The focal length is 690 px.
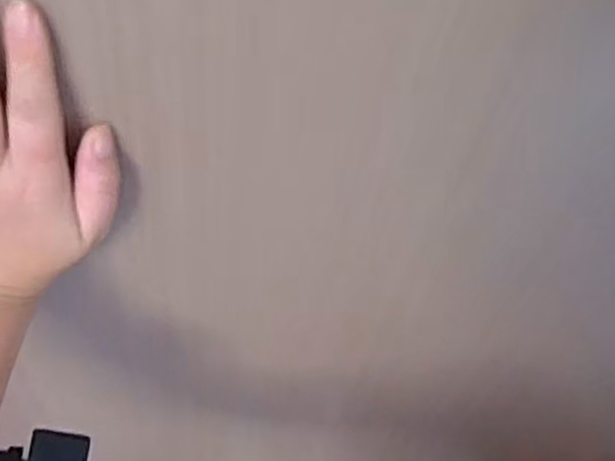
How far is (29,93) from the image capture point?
0.273 meters

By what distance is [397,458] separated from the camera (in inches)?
32.94

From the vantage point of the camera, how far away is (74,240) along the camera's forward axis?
324 mm

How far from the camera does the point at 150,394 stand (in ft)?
1.880

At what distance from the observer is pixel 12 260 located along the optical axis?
12.83 inches

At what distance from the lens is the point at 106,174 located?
1.040 feet

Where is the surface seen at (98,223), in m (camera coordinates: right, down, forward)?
(-0.101, -0.003, 0.326)

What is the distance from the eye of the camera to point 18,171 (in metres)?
0.294

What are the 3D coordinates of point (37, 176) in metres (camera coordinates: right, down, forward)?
(-0.117, -0.023, 0.295)

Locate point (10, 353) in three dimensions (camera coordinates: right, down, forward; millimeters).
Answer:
(-150, 62, 335)

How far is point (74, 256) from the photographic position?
33.1cm

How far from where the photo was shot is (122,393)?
1.862ft
